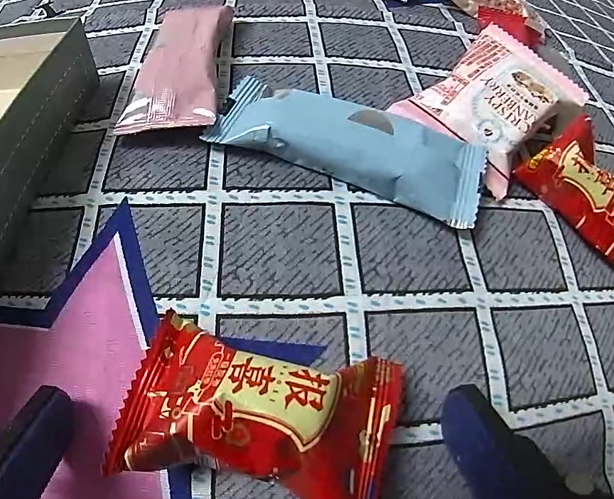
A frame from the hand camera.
The camera's distance to point (454, 34) is greater than its distance to point (477, 84) by fifty-five millimetres.
Along the camera's viewing axis, point (489, 379) is one hundred fifteen millimetres out.
The camera sees point (222, 92) at a depth of one hundred sixty-eight millimetres.
Relative to the camera, point (413, 35) sits at a depth of two hundred three millimetres.
The camera sees point (214, 23) at a depth of one hundred sixty-nine millimetres.
